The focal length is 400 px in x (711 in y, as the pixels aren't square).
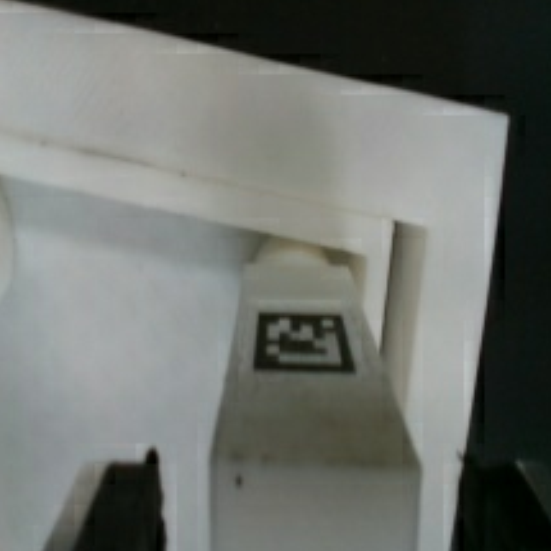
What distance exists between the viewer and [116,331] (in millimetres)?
148

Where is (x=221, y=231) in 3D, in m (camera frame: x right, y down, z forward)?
(-0.019, -0.009, 0.142)

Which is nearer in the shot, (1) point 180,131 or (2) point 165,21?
(1) point 180,131

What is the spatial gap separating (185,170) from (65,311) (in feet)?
0.211

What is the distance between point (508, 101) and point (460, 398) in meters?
0.062

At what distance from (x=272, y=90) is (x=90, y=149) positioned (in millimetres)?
52

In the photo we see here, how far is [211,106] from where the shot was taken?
11.1 cm

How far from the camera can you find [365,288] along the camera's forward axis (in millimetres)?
119

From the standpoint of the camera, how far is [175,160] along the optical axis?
0.114m

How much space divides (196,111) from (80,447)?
0.299ft

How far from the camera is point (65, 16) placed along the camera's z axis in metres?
0.109

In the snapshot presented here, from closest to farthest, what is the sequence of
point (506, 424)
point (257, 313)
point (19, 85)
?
point (257, 313), point (19, 85), point (506, 424)

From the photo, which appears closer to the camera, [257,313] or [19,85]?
[257,313]

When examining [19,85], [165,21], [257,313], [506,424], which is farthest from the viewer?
[506,424]

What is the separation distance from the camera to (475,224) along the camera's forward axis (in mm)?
114

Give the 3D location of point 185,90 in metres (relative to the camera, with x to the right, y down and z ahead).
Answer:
(-0.024, -0.028, 0.111)

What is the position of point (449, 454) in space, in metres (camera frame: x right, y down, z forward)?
(0.054, 0.031, 0.124)

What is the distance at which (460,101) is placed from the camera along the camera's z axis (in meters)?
0.137

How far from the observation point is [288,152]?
0.369 feet

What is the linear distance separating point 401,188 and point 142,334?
94 millimetres

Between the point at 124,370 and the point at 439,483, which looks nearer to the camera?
the point at 439,483

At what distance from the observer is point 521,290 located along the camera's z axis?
0.483 feet

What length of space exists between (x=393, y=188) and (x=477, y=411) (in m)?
0.073
